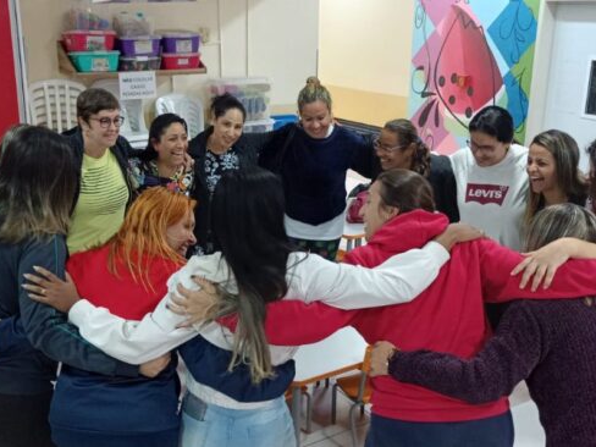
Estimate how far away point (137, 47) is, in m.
4.92
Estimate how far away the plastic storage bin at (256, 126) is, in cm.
555.5
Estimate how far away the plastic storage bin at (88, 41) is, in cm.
476.2
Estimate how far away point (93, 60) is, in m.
4.78
